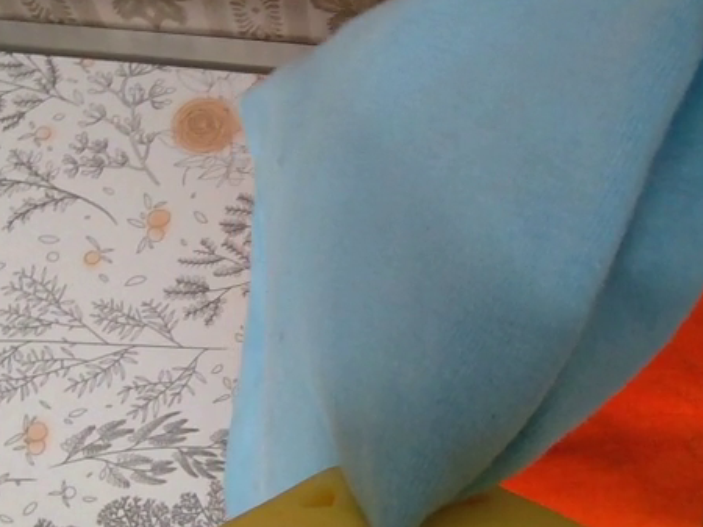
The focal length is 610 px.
The picture puts the orange tee at (658,441) at a depth of 0.305 metres.
Relative to the camera, the table at (33,283) sits at a depth of 0.350 metres.
The camera depth at the blue tee at (533,205) is 0.076 metres.
